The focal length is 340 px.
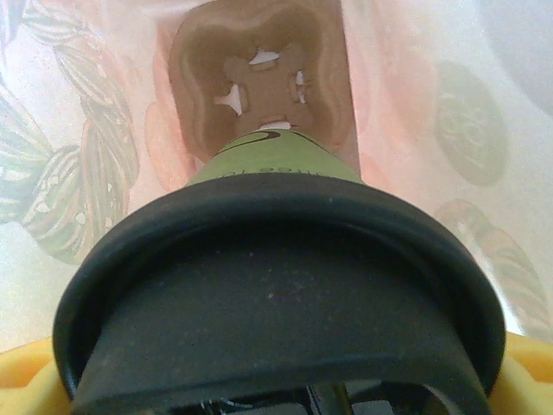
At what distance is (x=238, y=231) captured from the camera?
6.3 cm

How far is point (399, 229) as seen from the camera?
0.202 ft

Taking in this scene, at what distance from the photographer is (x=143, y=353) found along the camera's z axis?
2.00 inches

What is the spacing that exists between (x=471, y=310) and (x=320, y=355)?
0.039 meters

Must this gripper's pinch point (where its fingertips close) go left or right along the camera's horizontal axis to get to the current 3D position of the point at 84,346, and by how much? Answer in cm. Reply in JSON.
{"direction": "left", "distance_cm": 4.0}

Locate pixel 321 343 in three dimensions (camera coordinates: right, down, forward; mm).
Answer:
(7, 19, 47)

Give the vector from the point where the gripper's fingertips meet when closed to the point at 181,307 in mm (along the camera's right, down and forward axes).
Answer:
(-16, -19, -38)

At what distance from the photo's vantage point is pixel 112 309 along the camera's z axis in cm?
6.5

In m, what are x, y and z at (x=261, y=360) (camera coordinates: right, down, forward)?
(-0.001, 0.021, 0.046)

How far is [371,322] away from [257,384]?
0.019 meters

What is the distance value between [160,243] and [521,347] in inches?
3.01

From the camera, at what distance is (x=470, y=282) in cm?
6.4

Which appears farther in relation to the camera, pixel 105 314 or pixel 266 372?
pixel 105 314

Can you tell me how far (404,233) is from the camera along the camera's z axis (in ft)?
0.203

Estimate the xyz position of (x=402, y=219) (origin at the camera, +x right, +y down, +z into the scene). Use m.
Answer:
(0.023, 0.002, 0.061)

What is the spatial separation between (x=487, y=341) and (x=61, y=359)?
85mm

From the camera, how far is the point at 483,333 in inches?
2.63

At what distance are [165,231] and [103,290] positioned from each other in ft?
0.062

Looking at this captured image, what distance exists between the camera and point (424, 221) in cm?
6.4

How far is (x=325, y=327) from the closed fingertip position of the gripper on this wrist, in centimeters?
4.8

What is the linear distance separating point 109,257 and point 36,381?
2.8 centimetres

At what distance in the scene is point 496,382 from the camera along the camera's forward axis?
0.062 metres

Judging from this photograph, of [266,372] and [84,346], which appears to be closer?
[266,372]

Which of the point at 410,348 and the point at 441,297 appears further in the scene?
the point at 441,297
